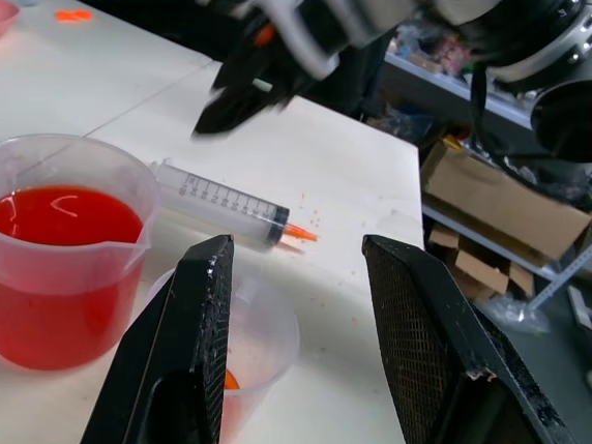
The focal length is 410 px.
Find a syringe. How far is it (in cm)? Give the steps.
Position in the image: (238, 212)
Opposite edges: (223, 228), (238, 190)
Size in the image = sqrt((238 - 223)^2 + (228 - 190)^2) = 41 px
Physical size ≈ 3.7 cm
Distance from the camera = focal length * physical size / size in the image = 410 * 3.7 / 41 = 37.0 cm
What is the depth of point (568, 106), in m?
0.249
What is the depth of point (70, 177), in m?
0.250
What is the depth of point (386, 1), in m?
0.240
